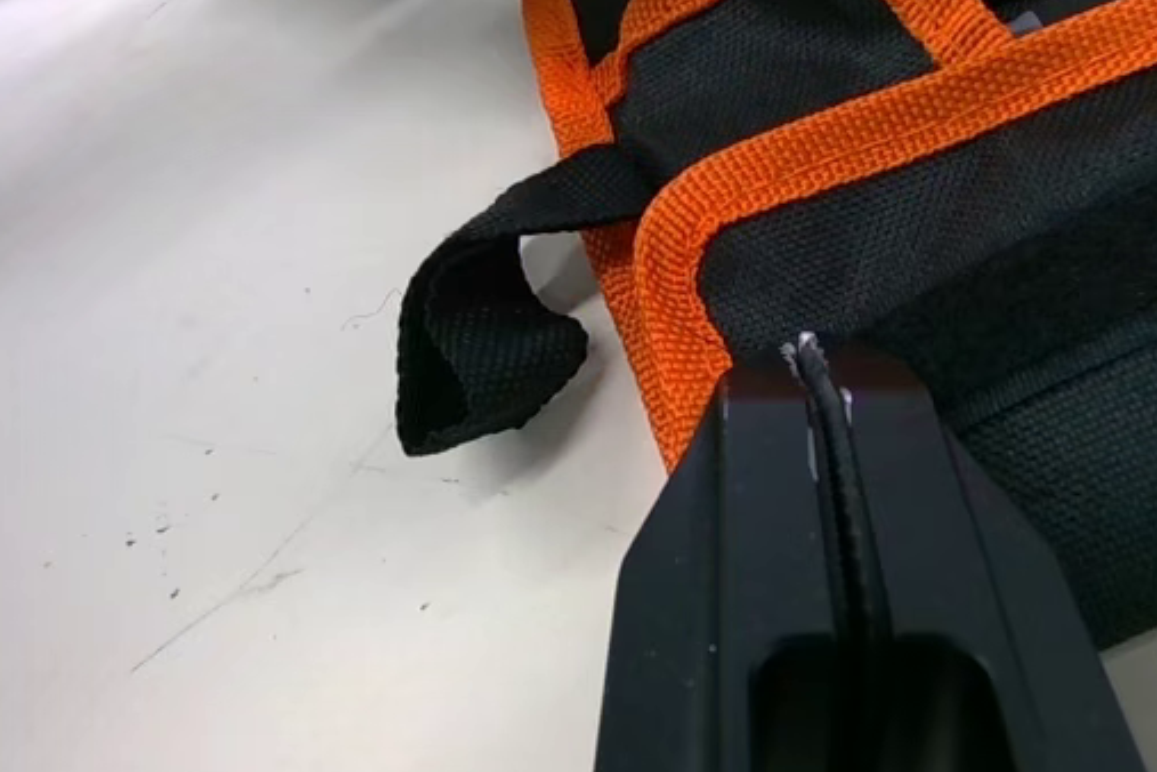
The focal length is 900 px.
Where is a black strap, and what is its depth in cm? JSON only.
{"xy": [478, 350], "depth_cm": 11.3}
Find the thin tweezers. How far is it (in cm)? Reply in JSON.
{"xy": [820, 393], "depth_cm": 8.8}
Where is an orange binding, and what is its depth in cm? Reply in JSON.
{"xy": [897, 145], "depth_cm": 11.2}
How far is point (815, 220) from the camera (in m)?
0.11
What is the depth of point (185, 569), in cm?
12.3
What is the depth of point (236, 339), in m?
0.14
